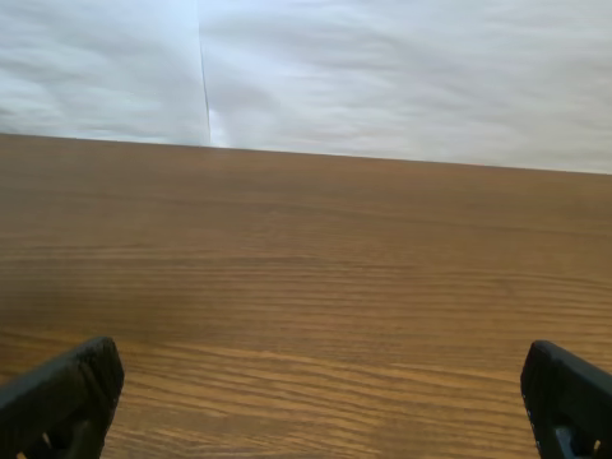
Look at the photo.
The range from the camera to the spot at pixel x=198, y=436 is 257 millimetres.
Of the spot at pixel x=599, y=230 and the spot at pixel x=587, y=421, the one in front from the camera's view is the spot at pixel x=587, y=421.
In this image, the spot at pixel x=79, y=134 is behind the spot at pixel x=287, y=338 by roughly 351 millimetres.
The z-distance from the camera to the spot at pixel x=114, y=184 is 546 millimetres.
